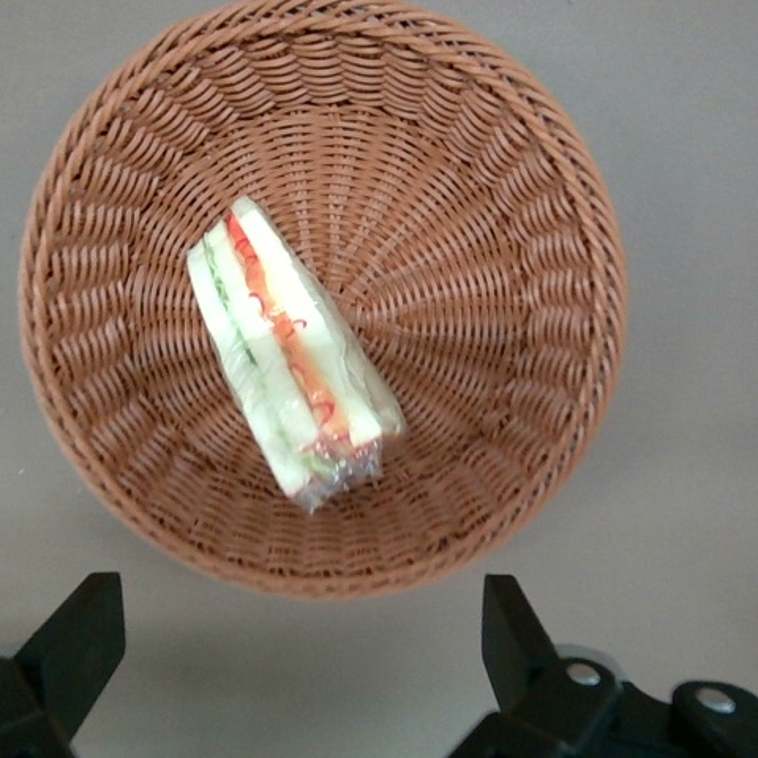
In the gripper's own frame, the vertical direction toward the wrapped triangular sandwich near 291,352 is up.
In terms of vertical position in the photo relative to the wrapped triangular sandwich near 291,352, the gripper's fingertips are further down.
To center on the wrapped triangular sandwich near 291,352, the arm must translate left.
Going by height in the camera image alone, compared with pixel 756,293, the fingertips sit lower.
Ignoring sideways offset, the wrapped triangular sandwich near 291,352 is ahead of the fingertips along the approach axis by 10.1 centimeters.
